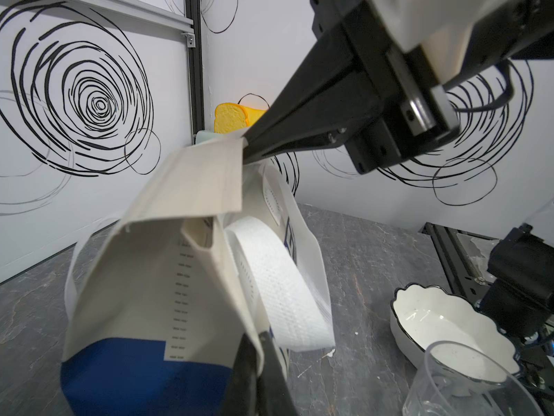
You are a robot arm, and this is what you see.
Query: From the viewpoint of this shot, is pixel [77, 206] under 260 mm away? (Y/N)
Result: N
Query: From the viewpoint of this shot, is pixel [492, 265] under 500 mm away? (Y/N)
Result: Y
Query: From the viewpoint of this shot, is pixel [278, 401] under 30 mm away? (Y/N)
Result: N
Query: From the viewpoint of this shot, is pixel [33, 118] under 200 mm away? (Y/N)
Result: N
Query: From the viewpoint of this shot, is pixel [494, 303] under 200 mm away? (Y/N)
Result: N
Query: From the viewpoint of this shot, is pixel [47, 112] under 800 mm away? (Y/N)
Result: Y
